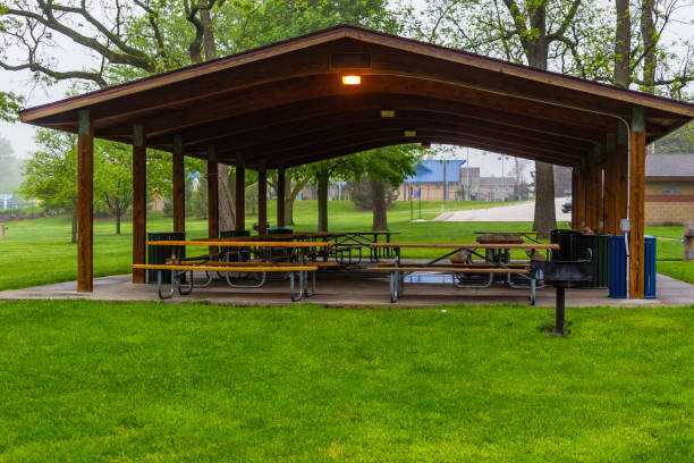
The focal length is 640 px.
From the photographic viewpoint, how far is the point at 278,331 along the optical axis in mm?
6918

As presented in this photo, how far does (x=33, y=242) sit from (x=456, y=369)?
32278mm

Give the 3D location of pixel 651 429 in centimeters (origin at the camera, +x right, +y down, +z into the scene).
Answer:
(189, 123, 401)

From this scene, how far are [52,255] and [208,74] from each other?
50.7ft

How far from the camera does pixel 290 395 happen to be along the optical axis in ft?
15.5

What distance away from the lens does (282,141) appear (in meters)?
14.7

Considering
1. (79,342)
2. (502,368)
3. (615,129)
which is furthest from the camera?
(615,129)

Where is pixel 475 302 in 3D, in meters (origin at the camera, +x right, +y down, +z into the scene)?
(1.73, 0.95, 8.67)

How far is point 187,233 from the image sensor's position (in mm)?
38062

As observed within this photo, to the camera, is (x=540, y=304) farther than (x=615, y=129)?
No

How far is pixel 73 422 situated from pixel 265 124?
27.5ft

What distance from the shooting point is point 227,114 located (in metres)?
10.2

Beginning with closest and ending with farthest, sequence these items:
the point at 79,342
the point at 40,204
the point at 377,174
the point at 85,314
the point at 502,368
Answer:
the point at 502,368, the point at 79,342, the point at 85,314, the point at 377,174, the point at 40,204

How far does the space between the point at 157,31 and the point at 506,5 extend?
14699mm

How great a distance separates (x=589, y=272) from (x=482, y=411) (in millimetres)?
2611

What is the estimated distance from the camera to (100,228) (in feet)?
166

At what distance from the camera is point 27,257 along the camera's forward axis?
69.9 feet

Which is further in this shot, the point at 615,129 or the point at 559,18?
the point at 559,18

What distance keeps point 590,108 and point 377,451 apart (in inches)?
262

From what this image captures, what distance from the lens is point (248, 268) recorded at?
28.4 ft

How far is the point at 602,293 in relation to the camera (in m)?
9.55

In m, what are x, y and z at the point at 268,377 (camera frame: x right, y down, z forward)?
(-0.64, 1.18, 5.21)

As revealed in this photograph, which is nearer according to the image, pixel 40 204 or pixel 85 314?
pixel 85 314
